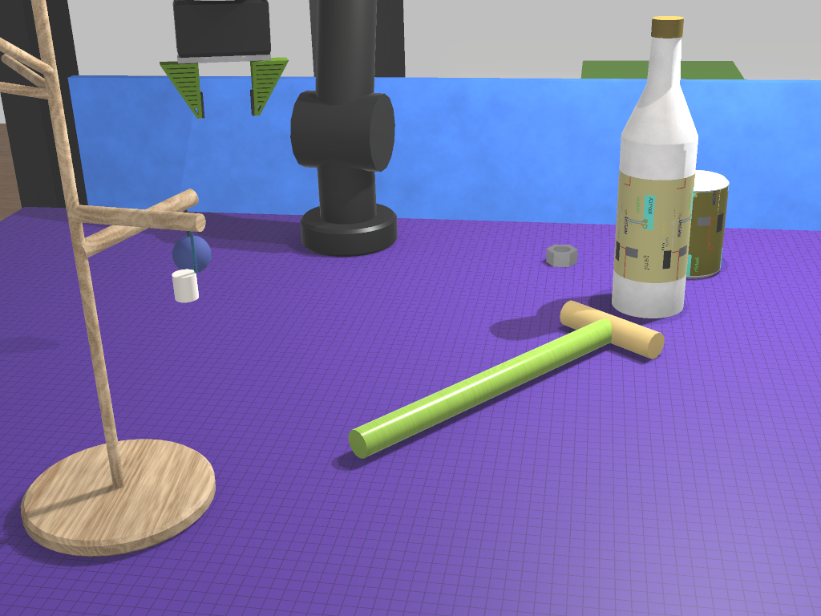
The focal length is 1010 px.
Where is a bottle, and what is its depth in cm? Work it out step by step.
Pixel: (656, 187)
Opposite edges: (644, 317), (670, 16)
Apparent size = √((670 − 644)² + (317 − 16)²) = 302 px
True size ≈ 30.3 cm
Depth = focal length × true size ÷ apparent size = 1010 × 30.3 ÷ 302 = 101.3 cm
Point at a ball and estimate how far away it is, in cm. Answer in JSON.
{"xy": [185, 254], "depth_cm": 76.1}
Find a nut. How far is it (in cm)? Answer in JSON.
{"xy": [561, 255], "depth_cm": 120.0}
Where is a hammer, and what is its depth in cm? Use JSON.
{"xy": [508, 375], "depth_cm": 91.0}
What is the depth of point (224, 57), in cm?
93.9
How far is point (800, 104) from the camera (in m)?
1.439
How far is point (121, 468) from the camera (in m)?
0.767
